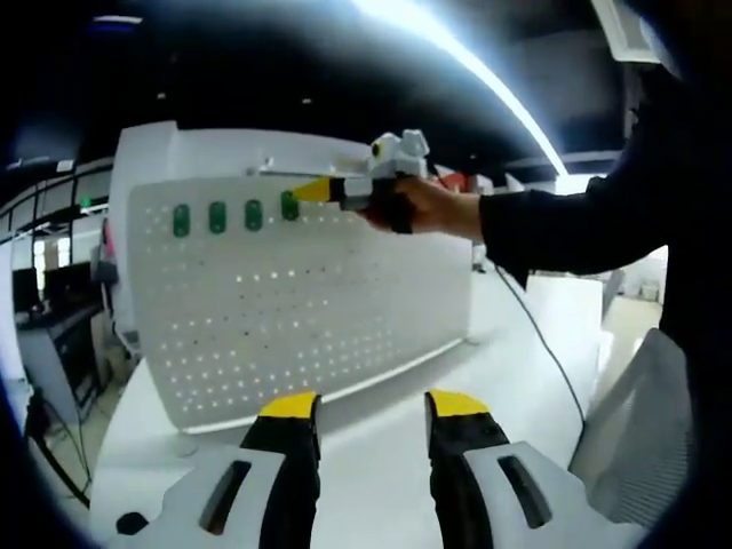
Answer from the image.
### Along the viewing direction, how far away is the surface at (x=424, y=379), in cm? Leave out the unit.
44.8

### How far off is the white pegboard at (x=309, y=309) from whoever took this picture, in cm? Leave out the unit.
35.9

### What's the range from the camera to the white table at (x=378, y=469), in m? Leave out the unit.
0.232

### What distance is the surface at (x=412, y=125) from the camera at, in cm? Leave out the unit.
278.5

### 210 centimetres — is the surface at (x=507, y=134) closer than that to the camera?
Nope.

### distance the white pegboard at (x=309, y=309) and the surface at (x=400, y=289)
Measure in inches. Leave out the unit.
7.4

